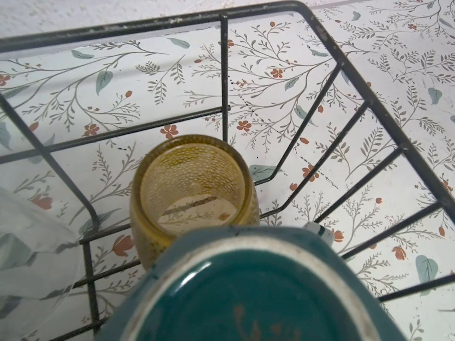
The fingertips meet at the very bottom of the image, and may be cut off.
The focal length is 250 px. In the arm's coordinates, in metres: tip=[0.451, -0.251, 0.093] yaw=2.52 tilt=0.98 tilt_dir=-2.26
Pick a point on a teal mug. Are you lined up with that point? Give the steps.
Teal mug: at (311, 329)
Where the gripper would land if lowered straight down: (238, 334)
Gap right in the picture ≈ 0.011 m
Gap up in the picture ≈ 0.000 m
Picture right, in the arm's axes = (cos(yaw), sin(yaw)) = (cos(2.52), sin(2.52)) = (-0.813, 0.582)
Picture up, in the arm's axes = (-sin(yaw), cos(yaw)) = (-0.582, -0.813)
Move = gap right × picture right + gap up × picture up = 0.011 × (-0.813, 0.582) + 0.000 × (-0.582, -0.813) = (-0.009, 0.006) m
New position = tip + move = (0.451, -0.251) + (-0.009, 0.006) = (0.442, -0.245) m
Distance to move = √((-0.009)² + 0.006²) = 0.011 m
Lined up (within 0.02 m)? 0.011 < 0.02, so yes
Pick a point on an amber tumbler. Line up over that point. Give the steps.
Amber tumbler: at (197, 166)
Where the gripper would land if lowered straight down: (238, 334)
Gap right in the picture ≈ -0.027 m
Gap up in the picture ≈ 0.065 m
Picture right, in the arm's axes = (cos(yaw), sin(yaw)) = (cos(2.52), sin(2.52)) = (-0.813, 0.582)
Picture up, in the arm's axes = (-sin(yaw), cos(yaw)) = (-0.582, -0.813)
Move = gap right × picture right + gap up × picture up = -0.027 × (-0.813, 0.582) + 0.065 × (-0.582, -0.813) = (-0.016, -0.069) m
New position = tip + move = (0.451, -0.251) + (-0.016, -0.069) = (0.435, -0.320) m
Distance to move = √((-0.016)² + (-0.069)²) = 0.071 m
Lined up before the move (within 0.02 m)? 0.071 ≥ 0.02, so no
